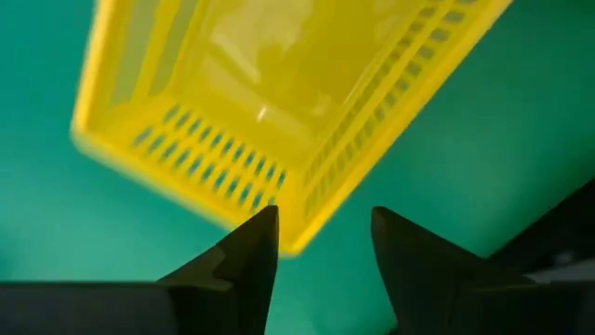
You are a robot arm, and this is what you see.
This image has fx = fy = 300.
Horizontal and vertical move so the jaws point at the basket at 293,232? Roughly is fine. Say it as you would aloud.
Left by one centimetre, down by three centimetres
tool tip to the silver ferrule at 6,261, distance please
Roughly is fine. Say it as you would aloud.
No silver ferrule visible
